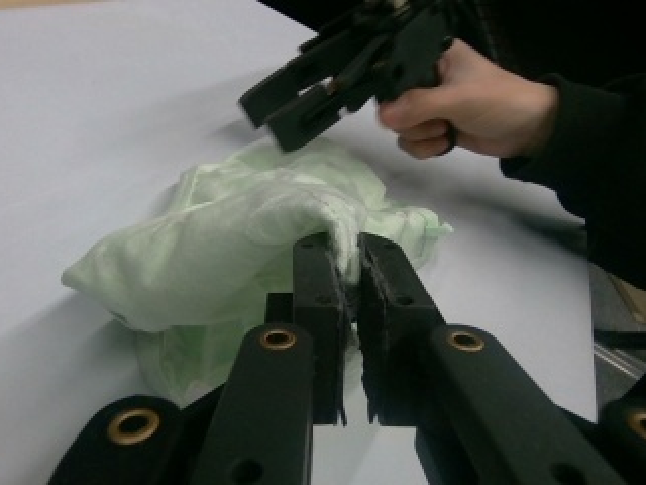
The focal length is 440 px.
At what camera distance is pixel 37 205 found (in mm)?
213

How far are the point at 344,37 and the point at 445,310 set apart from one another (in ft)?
0.605

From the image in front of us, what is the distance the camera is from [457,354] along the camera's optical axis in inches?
2.70

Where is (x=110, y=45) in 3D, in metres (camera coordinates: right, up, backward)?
(-0.178, 0.164, -0.357)

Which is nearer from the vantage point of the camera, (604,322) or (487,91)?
(487,91)

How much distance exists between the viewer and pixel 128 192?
242 mm

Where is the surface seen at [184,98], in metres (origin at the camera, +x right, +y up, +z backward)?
(-0.108, 0.112, -0.336)

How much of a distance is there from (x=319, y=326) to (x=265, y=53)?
43.2 centimetres

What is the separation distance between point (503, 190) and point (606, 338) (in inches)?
49.72

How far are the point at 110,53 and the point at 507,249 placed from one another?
0.352 meters

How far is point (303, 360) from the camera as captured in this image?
67mm

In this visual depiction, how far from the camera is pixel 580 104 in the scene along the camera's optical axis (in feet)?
0.989

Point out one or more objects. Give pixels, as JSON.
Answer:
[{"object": "cloth", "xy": [221, 243]}]

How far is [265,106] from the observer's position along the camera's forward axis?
0.296m

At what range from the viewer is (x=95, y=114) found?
0.932ft

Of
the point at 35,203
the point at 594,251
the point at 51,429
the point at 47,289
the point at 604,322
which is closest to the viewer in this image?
the point at 51,429

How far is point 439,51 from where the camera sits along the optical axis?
0.888 ft

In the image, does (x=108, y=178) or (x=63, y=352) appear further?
(x=108, y=178)
